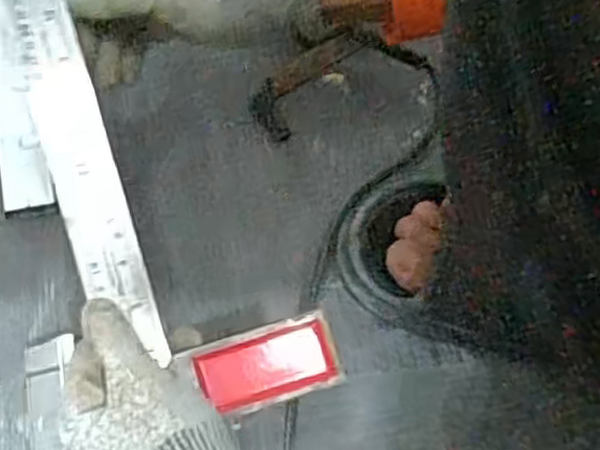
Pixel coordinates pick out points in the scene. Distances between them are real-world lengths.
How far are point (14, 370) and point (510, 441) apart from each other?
34.3 cm

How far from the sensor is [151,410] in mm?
369

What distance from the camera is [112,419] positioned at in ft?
1.233

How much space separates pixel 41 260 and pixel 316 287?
20.1cm

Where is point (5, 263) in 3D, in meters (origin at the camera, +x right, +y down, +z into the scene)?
(-0.214, 0.029, 0.541)

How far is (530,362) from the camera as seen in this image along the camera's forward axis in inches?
22.54

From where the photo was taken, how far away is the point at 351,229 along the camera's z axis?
58.1cm

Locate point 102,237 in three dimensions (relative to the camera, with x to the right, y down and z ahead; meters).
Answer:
(-0.113, 0.007, 0.432)

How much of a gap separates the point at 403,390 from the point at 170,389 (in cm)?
23.5

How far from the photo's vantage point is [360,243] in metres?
0.579

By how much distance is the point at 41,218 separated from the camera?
0.556 m

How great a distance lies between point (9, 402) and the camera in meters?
0.513

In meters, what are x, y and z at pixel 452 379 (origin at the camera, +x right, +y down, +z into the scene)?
(0.103, 0.107, 0.577)

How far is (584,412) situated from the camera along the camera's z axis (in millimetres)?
568

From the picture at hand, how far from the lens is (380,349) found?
572mm

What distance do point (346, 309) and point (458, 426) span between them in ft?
0.354

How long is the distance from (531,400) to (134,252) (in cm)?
30.2

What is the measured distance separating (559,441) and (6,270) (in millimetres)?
398
